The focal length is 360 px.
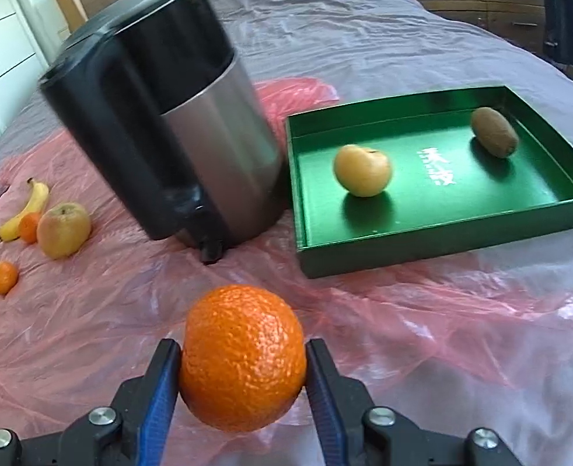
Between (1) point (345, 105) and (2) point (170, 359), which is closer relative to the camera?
(2) point (170, 359)

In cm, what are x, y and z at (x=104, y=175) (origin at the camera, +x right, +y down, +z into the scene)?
(-11.2, -3.7, 20.1)

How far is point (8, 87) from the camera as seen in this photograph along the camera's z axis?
1.255 meters

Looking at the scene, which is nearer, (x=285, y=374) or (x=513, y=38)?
(x=285, y=374)

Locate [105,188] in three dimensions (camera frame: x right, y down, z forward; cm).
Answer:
(-23.9, -6.2, 43.5)

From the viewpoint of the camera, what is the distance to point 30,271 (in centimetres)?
37.5

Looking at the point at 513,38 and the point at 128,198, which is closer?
the point at 128,198

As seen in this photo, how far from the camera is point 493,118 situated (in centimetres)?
32.4

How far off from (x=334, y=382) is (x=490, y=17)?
1.863m

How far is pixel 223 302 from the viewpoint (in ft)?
0.353

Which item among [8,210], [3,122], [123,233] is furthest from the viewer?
[3,122]

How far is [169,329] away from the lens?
0.267 meters

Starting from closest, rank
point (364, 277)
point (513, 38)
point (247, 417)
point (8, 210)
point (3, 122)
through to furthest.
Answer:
point (247, 417) → point (364, 277) → point (8, 210) → point (3, 122) → point (513, 38)

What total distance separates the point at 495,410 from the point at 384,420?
0.488 ft

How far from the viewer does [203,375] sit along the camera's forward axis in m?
0.094

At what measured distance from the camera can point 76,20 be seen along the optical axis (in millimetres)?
1431

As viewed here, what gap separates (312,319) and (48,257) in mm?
353

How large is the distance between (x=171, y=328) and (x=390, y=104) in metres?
0.343

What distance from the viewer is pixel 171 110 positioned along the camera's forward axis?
0.777ft

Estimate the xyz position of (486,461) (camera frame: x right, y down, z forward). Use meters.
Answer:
(0.047, 0.049, 0.059)

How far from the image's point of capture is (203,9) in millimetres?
218

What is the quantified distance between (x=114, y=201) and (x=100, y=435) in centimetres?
40.4

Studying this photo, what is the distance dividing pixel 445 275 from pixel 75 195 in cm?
46.7
